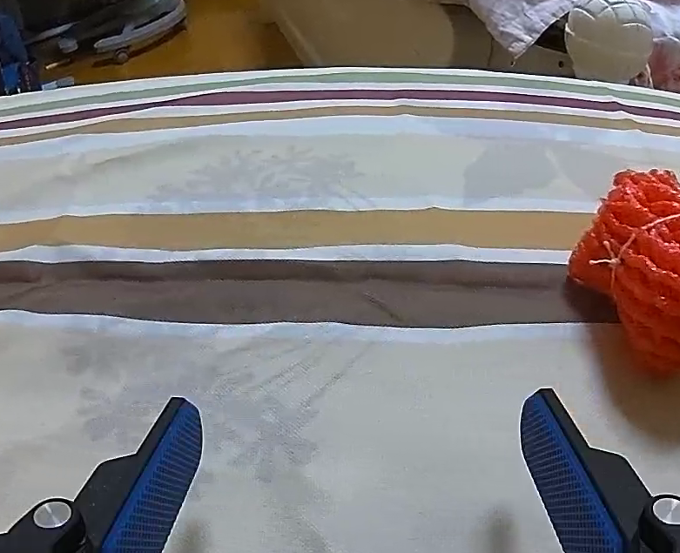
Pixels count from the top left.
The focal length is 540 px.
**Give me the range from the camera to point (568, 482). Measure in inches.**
3.4 inches.

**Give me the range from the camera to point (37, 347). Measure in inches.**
6.5 inches.

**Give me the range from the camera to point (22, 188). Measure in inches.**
9.2 inches.

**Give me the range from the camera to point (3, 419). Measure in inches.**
5.7 inches.

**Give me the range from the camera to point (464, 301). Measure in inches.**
6.9 inches.

